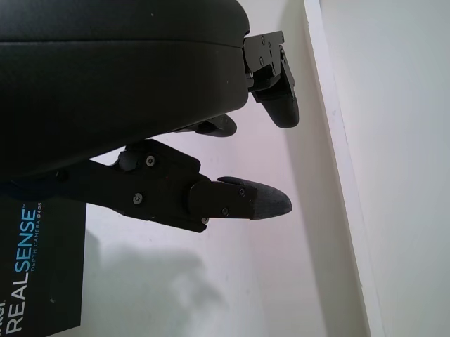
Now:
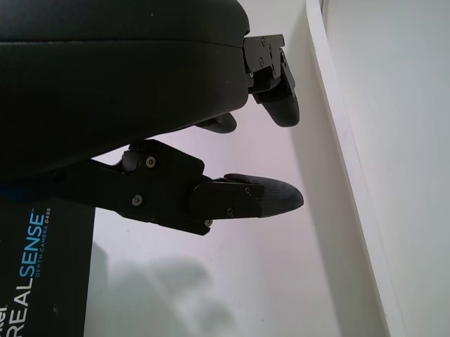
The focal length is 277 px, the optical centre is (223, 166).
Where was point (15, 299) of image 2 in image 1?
[13, 294]
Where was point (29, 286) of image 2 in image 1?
[25, 281]
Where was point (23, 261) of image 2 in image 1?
[18, 257]
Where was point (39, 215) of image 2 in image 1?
[30, 211]
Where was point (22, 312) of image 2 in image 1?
[21, 306]
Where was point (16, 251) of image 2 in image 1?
[10, 248]
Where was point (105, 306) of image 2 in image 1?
[99, 289]
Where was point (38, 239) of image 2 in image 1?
[31, 234]
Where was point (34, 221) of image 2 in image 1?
[26, 217]
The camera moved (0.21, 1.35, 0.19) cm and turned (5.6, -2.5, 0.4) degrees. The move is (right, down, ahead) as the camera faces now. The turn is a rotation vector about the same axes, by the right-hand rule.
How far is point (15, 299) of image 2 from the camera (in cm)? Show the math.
Match in image 1: (13, 294)
Lens distortion: small
Without the rotation = (13, 294) rotated by (-5.6, 2.5, -0.4) degrees = (22, 325)
Disparity in y = 325 - 299 = 26 px
Pixels from centre = 325 - 166 = 159 px
Depth = (focal length × move down - pixels from centre × move ahead) / disparity = (277 × 1.35 - 159 × 0.19) / 26 = (373.95 - 30.21) / 26 = 343.74 / 26 = 13.2 cm
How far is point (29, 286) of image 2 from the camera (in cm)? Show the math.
Match in image 1: (25, 281)
Lens distortion: small
Without the rotation = (25, 281) rotated by (-5.6, 2.5, -0.4) degrees = (35, 311)
Disparity in y = 311 - 286 = 25 px
Pixels from centre = 311 - 166 = 145 px
Depth = (focal length × move down - pixels from centre × move ahead) / disparity = (277 × 1.35 - 145 × 0.19) / 25 = (373.95 - 27.55) / 25 = 346.4 / 25 = 13.9 cm
